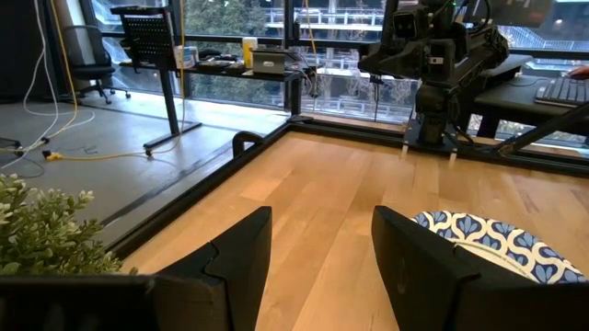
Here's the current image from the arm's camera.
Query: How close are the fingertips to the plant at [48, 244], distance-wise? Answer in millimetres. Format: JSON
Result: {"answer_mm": 187}
